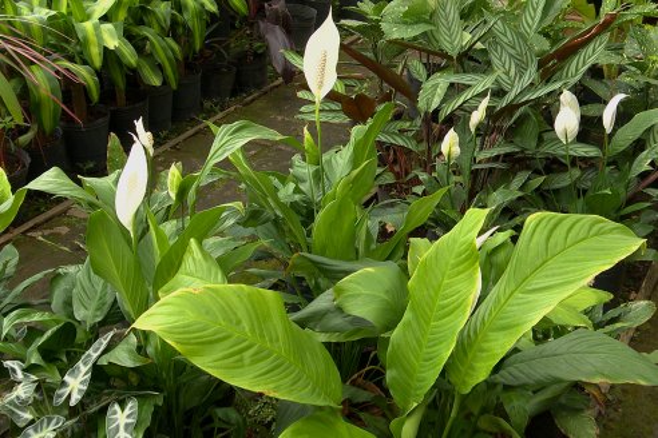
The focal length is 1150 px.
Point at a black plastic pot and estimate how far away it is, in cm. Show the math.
Location: (88, 143)
Edge pixels: (84, 174), (95, 108)
Size in pixels = sqrt((95 - 84)**2 + (174 - 108)**2) = 67 px
Physical size ~ 19.6 cm
Distance = focal length * physical size / size in pixels = 1150 * 19.6 / 67 = 336.4 cm
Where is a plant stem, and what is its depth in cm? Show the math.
Location: (320, 150)
Edge pixels: (316, 99), (322, 198)
Size in pixels = sqrt((322 - 316)**2 + (198 - 99)**2) = 99 px
Physical size ~ 16.6 cm
Distance = focal length * physical size / size in pixels = 1150 * 16.6 / 99 = 192.8 cm
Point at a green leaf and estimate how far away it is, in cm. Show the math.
Location: (246, 341)
Edge pixels: (155, 303), (340, 386)
Size in pixels = sqrt((340 - 155)**2 + (386 - 303)**2) = 203 px
Physical size ~ 27.0 cm
Distance = focal length * physical size / size in pixels = 1150 * 27.0 / 203 = 153.0 cm
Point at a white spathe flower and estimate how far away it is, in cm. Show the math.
Location: (131, 186)
Edge pixels: (125, 226), (139, 142)
Size in pixels = sqrt((139 - 125)**2 + (226 - 142)**2) = 85 px
Physical size ~ 12.4 cm
Distance = focal length * physical size / size in pixels = 1150 * 12.4 / 85 = 167.8 cm
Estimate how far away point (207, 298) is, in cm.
151.1
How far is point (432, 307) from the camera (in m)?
1.599
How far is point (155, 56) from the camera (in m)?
3.362
